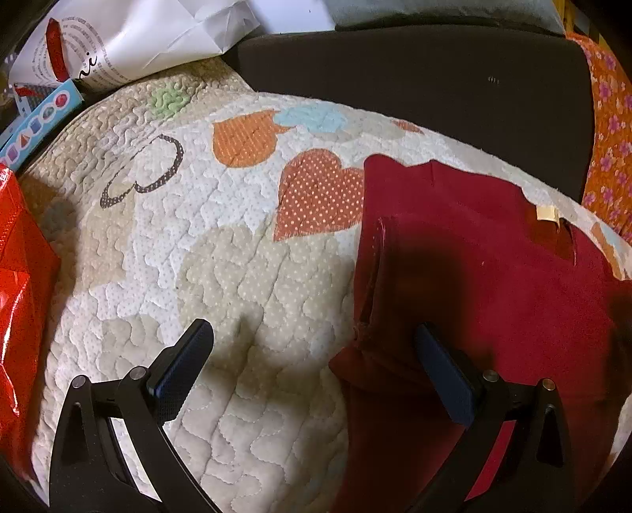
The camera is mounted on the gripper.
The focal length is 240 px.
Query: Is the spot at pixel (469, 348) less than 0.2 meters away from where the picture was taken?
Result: yes
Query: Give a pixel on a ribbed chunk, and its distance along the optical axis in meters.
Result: I can't see the ribbed chunk here.
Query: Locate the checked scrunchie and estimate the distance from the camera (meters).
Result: I can't tell, because I don't see any checked scrunchie.
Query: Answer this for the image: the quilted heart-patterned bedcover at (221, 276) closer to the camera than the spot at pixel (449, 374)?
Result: no
